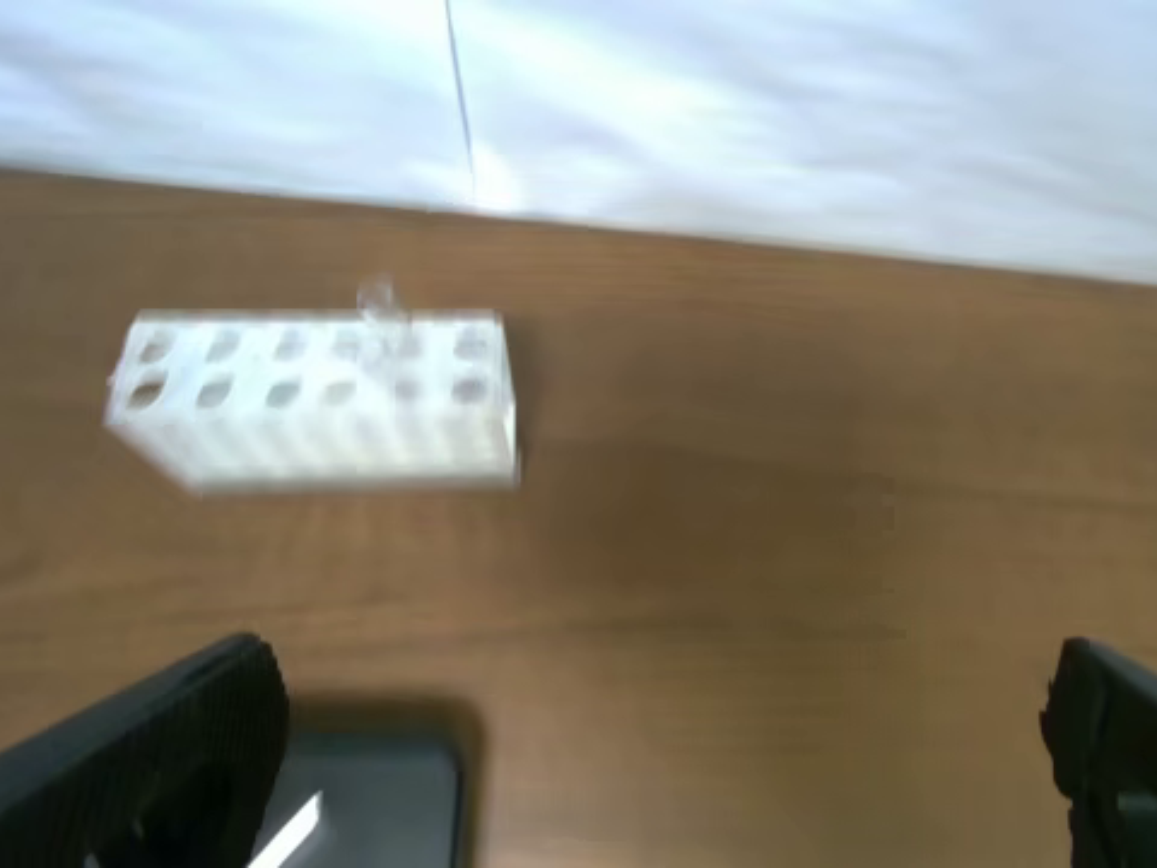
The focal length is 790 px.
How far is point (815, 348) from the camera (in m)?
0.52
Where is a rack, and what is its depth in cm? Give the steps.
Location: (316, 406)
Edge pixels: (106, 402), (514, 395)
Size in pixels = sqrt((514 - 106)^2 + (402 - 395)^2) = 408 px
Actual size: about 18.7 cm
Depth = focal length * actual size / size in pixels = 790 * 18.7 / 408 = 36.2 cm
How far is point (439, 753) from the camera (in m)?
0.39
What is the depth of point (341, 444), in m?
0.41
